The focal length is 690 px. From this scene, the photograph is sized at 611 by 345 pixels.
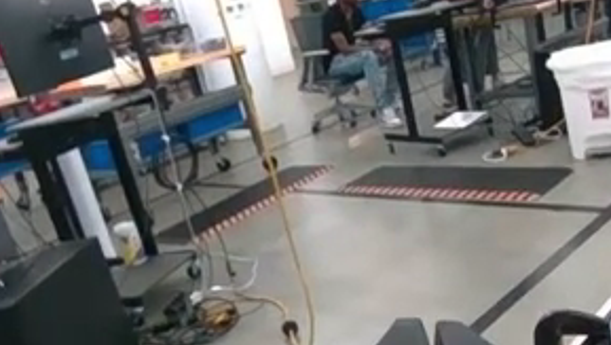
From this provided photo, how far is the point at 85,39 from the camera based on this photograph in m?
3.247

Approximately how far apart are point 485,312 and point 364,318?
1.563 feet

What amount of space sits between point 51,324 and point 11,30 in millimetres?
1260

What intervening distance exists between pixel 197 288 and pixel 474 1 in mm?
2595

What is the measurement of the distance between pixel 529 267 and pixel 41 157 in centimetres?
214.7

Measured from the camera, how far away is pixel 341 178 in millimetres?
4582

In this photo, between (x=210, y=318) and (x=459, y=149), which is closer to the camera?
(x=210, y=318)

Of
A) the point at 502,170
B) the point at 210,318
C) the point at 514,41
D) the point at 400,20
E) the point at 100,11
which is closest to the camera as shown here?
the point at 210,318

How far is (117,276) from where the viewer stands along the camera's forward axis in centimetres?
340.1

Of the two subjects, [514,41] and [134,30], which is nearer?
[134,30]

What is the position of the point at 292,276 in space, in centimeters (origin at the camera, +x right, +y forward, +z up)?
(-5.4, 322.9, -49.2)

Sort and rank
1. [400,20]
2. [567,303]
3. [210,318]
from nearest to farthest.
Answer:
1. [567,303]
2. [210,318]
3. [400,20]

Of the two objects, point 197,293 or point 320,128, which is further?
point 320,128

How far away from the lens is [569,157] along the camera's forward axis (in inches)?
151.07

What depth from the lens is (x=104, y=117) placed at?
10.900 feet

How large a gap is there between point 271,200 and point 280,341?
6.140ft

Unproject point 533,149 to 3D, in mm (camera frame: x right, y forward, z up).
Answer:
(1424, 4177, 144)

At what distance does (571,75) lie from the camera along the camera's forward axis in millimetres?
3650

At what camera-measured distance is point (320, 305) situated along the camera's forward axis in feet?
9.397

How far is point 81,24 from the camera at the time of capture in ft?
10.605

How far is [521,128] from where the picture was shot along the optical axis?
443.1 centimetres

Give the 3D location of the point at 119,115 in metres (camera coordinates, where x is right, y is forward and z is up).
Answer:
(-0.932, 3.601, 0.281)

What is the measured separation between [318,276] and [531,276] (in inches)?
39.20
